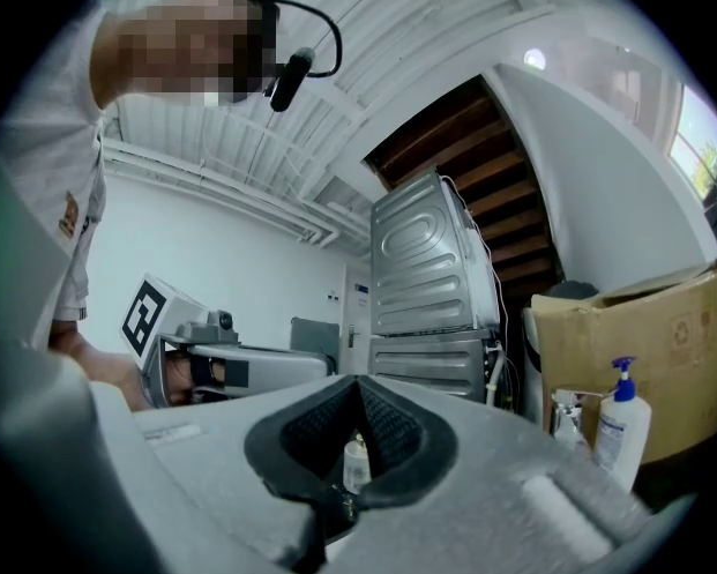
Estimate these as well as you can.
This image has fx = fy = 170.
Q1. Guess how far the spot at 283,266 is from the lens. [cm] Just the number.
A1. 216.4

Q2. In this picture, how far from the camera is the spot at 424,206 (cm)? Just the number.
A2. 77.7

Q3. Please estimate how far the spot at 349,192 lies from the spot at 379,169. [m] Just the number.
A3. 0.576

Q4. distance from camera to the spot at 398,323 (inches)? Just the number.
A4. 28.9

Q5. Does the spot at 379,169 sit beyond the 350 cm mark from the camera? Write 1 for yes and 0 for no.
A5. 0

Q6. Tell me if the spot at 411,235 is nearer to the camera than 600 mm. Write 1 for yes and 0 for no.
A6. 0

